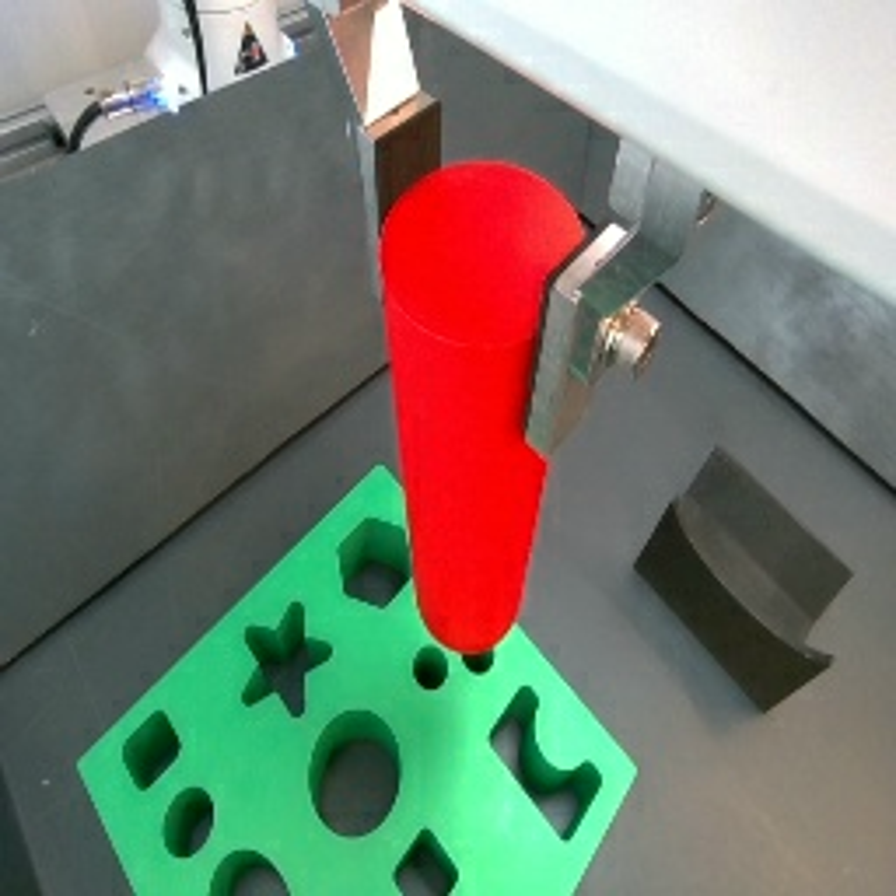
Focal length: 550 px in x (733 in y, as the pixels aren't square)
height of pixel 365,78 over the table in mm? 315 millimetres
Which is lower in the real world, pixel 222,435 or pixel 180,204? pixel 222,435
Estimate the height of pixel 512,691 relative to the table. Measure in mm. 49 millimetres
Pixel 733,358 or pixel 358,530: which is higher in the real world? pixel 358,530
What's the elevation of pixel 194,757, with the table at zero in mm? 49 millimetres
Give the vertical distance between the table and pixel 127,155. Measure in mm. 157 millimetres
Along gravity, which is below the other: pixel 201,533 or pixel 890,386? pixel 201,533
